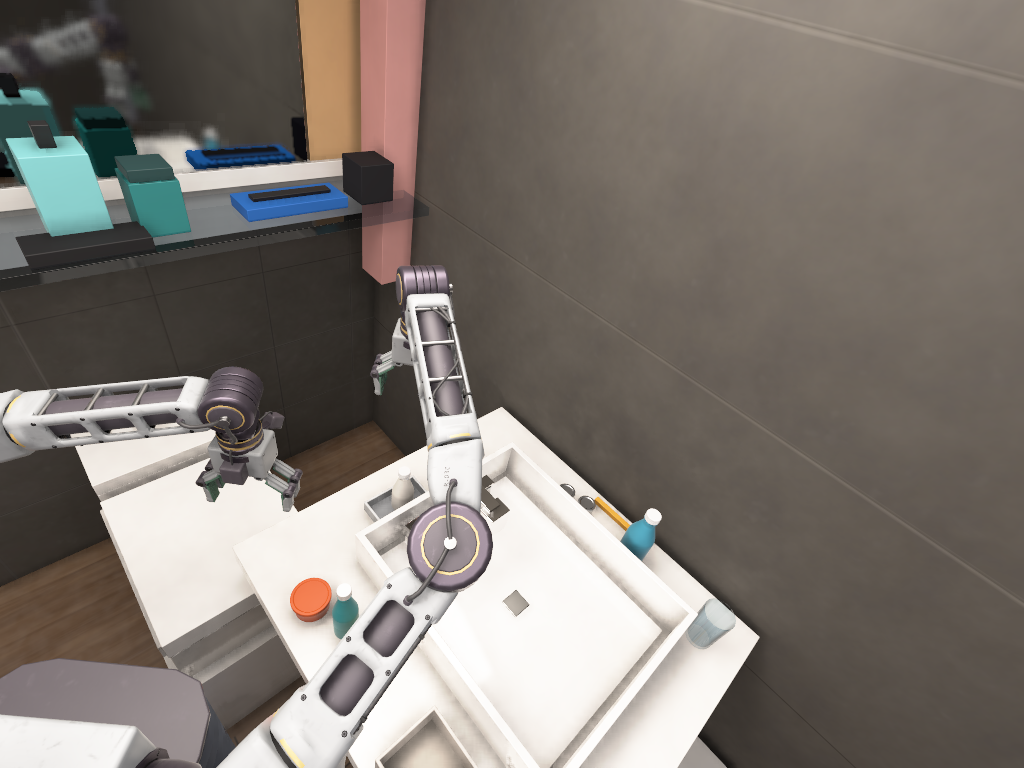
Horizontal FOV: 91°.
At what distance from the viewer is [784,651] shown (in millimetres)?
1137

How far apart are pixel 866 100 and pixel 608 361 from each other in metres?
0.667

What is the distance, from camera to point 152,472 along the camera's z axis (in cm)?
134.0

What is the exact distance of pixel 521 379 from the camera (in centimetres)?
147.6

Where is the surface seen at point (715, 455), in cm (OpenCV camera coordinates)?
(44.1, 15.5, 108.5)

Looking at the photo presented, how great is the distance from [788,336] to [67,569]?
7.317ft

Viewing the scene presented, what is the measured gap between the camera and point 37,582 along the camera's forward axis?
1619mm

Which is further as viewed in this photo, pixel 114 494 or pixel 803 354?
pixel 114 494

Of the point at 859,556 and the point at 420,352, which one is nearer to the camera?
the point at 420,352

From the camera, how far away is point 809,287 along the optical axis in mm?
837

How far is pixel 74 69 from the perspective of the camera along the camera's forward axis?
0.986m

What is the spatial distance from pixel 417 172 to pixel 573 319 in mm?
681

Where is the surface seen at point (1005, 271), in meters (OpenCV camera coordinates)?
(0.652, -0.149, 0.661)

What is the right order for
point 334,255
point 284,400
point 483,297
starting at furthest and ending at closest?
point 284,400 → point 334,255 → point 483,297

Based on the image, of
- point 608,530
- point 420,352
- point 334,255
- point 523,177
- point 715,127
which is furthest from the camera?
point 334,255

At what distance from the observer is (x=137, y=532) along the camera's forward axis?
1201mm

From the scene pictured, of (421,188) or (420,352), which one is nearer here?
(420,352)

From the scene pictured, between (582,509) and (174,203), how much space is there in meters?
1.124

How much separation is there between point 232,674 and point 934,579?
154.5 cm

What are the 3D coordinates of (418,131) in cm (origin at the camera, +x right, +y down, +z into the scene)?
(-26.5, -71.5, 141.6)

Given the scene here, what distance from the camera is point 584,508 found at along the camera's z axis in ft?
4.305

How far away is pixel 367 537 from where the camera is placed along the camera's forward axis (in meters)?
1.058

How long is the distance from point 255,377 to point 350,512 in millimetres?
549
